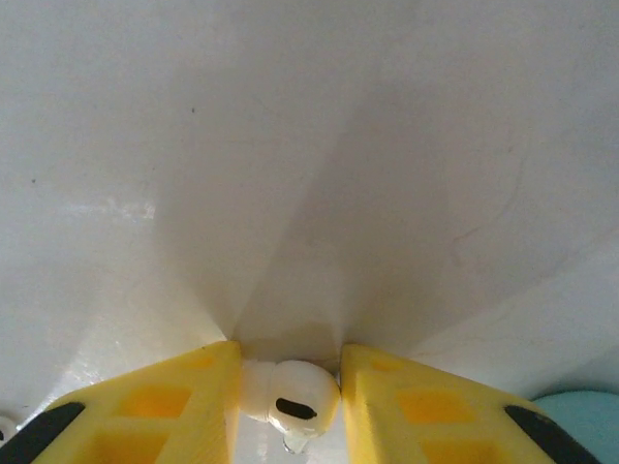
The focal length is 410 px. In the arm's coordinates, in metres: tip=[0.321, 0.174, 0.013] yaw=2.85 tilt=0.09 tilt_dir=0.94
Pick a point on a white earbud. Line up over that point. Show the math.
White earbud: at (293, 394)
Where the gripper would land: (292, 361)
Offset right in the image ≈ 0.001 m
Offset up in the image ≈ 0.001 m
Image right, in the arm's axes = (cos(yaw), sin(yaw)) = (cos(2.85), sin(2.85)) = (-0.958, 0.287)
Image up, in the arm's axes = (-sin(yaw), cos(yaw)) = (-0.287, -0.958)
Move = offset right * image right + offset up * image up = 0.001 * (-0.958, 0.287) + 0.001 * (-0.287, -0.958) = (-0.001, -0.001) m
New position = tip + move = (0.321, 0.174) + (-0.001, -0.001) = (0.320, 0.173) m
Length of the move = sqrt((-0.001)^2 + (-0.001)^2) = 0.001 m
Lined up before the move (within 0.02 m)? 0.001 < 0.02, so yes
